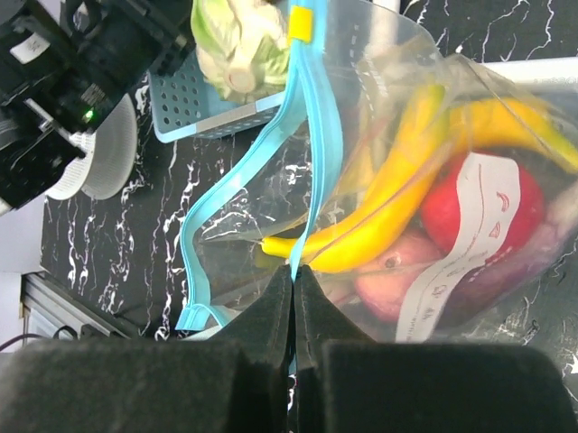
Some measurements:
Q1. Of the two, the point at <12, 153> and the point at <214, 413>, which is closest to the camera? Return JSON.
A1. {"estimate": "point at <214, 413>"}

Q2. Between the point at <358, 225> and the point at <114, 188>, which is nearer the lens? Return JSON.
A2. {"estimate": "point at <358, 225>"}

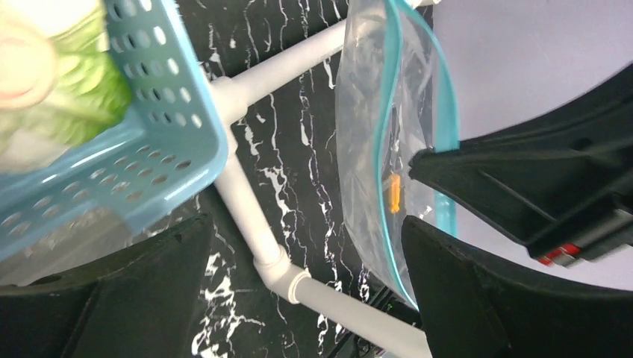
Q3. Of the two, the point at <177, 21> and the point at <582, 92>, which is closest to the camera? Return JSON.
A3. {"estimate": "point at <177, 21>"}

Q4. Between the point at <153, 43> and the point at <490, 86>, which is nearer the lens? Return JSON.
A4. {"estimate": "point at <153, 43>"}

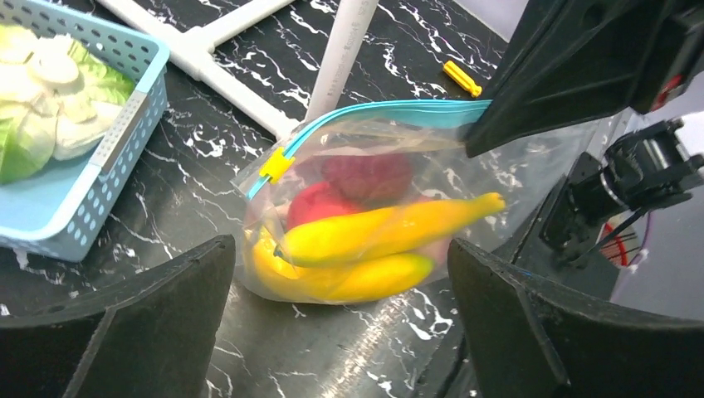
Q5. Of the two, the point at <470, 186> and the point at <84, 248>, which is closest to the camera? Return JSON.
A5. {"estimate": "point at <470, 186>"}

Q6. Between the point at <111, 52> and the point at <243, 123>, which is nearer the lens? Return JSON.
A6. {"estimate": "point at <111, 52>"}

